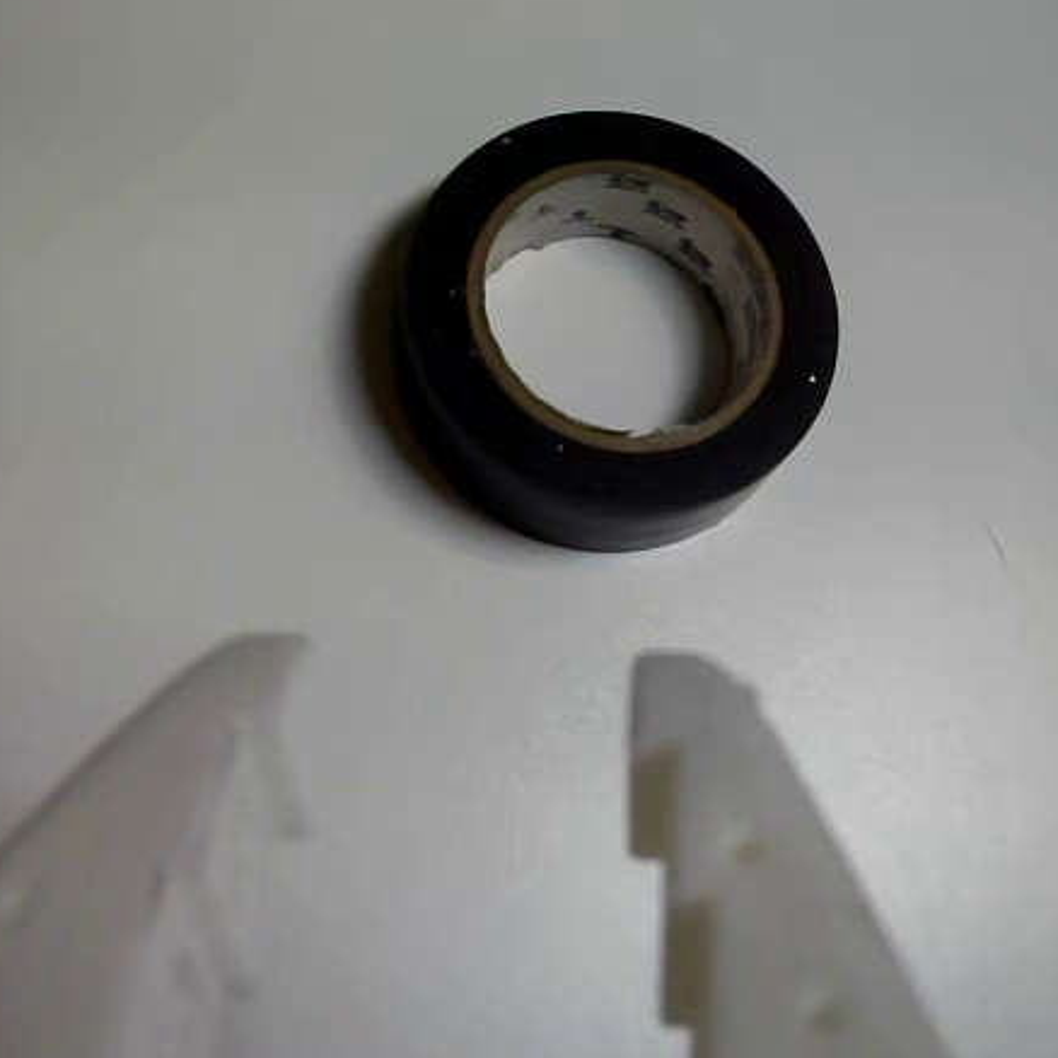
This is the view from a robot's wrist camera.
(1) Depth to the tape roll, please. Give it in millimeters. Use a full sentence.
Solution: The distance between the lens and the tape roll is 119 millimeters.
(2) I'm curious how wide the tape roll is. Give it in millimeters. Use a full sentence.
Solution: To fit around the tape roll, the fingers should spread 93 millimeters.
